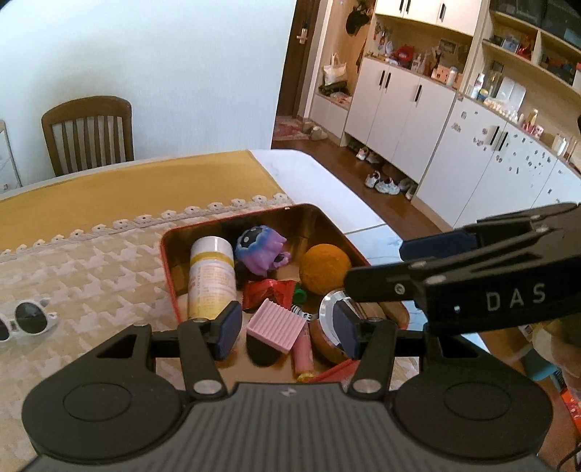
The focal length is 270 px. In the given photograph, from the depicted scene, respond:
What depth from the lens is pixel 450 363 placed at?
0.062m

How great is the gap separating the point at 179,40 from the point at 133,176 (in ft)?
2.548

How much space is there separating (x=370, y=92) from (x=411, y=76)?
45.4cm

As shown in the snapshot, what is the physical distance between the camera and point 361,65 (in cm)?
200.2

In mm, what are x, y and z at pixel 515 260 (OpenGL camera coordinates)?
(70, -6, -62)

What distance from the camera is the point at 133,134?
945 millimetres

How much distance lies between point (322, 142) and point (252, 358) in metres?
2.646

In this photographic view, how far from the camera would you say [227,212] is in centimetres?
37.5

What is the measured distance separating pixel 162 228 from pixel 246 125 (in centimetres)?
101.7

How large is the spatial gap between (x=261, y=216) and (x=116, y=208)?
0.750ft

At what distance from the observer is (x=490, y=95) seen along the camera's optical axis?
128.0 cm

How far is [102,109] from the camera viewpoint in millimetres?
716

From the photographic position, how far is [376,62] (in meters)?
1.866

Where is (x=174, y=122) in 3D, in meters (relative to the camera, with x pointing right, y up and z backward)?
(-0.488, 0.512, -1.011)

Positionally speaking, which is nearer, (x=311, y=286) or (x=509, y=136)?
(x=311, y=286)

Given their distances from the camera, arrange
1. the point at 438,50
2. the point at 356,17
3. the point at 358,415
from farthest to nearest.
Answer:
1. the point at 356,17
2. the point at 438,50
3. the point at 358,415

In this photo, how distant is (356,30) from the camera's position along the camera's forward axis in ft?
7.114

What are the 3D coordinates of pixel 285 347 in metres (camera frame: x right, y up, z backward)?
(-0.003, -0.086, -0.212)

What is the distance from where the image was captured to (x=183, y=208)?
0.365 meters

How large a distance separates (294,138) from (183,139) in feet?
5.407

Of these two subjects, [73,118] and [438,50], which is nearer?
[73,118]

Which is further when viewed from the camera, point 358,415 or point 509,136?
point 509,136

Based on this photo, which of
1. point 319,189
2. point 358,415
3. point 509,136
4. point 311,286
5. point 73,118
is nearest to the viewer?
point 358,415
